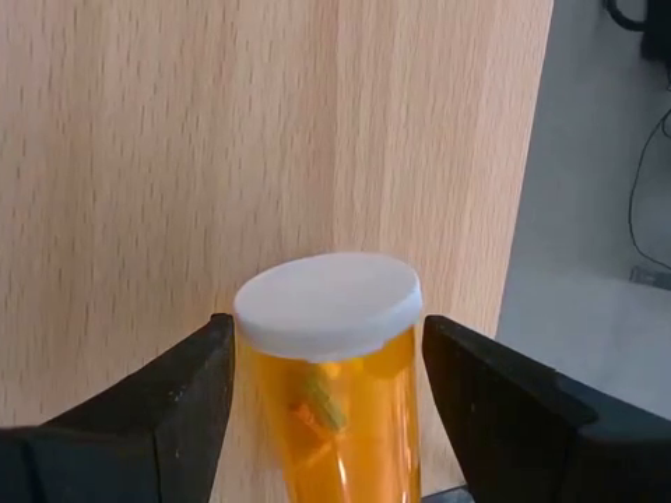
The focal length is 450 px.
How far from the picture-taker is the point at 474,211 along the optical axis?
0.171 m

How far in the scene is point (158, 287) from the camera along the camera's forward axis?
113 millimetres

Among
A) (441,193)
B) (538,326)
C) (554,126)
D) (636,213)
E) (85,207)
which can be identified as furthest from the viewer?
(636,213)

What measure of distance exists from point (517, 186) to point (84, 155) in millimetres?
151

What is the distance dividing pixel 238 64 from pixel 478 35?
88 mm

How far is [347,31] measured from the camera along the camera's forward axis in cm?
13.0

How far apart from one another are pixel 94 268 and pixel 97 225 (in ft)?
0.035

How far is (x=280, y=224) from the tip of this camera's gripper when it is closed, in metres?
0.037

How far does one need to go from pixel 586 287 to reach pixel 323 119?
216.5 cm

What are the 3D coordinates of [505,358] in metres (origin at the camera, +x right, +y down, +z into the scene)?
(0.030, 0.019, 0.083)

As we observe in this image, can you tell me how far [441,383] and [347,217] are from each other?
0.061 metres

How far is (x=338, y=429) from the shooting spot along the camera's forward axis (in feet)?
0.353

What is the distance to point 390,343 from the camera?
10.8 cm

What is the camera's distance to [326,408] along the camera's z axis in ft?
0.347

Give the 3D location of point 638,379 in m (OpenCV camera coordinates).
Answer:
(1.528, 0.650, 2.431)

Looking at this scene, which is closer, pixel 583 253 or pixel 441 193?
pixel 441 193

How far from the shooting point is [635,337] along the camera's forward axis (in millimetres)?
2322

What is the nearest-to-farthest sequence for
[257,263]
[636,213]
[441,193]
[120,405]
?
[120,405] < [257,263] < [441,193] < [636,213]

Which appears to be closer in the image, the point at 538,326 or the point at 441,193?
the point at 441,193

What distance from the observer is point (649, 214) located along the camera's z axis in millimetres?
2177

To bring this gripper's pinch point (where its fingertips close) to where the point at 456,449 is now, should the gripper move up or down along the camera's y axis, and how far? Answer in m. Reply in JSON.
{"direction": "down", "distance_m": 0.021}

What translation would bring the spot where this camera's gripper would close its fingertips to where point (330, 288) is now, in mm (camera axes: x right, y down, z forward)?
(-2, -9, 8)

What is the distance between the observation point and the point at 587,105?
1798 millimetres

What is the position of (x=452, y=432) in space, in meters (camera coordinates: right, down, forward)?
(0.024, 0.037, 0.095)

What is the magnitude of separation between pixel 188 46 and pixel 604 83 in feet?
6.925

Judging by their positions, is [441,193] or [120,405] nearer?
[120,405]

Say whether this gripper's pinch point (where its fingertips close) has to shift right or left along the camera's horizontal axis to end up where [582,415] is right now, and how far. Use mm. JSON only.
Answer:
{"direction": "right", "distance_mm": 33}
